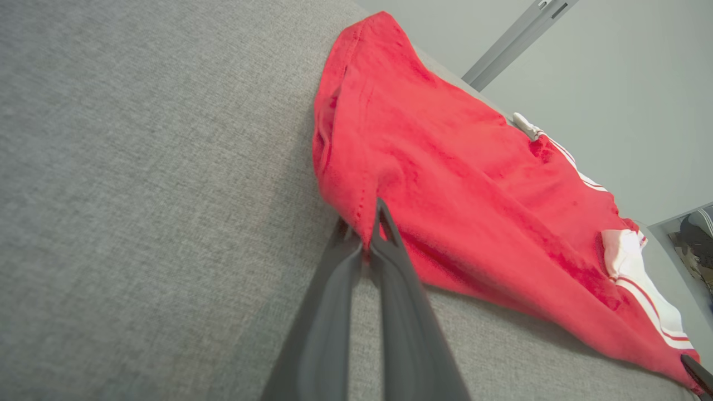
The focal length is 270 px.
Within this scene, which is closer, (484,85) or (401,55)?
(401,55)

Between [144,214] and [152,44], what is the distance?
8.9cm

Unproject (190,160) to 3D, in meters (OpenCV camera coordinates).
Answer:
(-0.067, -0.013, 0.109)

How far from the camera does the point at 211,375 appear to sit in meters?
0.083

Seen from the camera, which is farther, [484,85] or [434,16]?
[484,85]

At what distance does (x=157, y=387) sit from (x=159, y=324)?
0.058ft

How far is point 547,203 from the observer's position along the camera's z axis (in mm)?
229

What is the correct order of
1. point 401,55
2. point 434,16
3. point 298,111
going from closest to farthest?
point 298,111 < point 401,55 < point 434,16

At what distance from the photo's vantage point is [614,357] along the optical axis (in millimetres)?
178

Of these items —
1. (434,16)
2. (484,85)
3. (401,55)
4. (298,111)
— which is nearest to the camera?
(298,111)

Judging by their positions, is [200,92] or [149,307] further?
[200,92]

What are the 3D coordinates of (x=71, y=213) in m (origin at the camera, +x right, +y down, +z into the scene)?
(-0.092, 0.007, 0.082)

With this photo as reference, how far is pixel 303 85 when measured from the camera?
0.163m

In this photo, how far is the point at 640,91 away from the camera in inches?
22.66

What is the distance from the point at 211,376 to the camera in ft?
0.271

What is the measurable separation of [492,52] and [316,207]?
2.000ft

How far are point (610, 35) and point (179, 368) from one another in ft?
2.576

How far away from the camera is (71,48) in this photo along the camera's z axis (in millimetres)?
106

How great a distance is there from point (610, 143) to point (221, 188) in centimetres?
93.8

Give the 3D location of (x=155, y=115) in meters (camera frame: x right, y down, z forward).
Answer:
(-0.084, -0.032, 0.110)

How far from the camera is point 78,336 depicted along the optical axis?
0.072 m

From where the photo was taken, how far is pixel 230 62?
0.144 m

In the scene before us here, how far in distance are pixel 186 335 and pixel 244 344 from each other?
18 mm
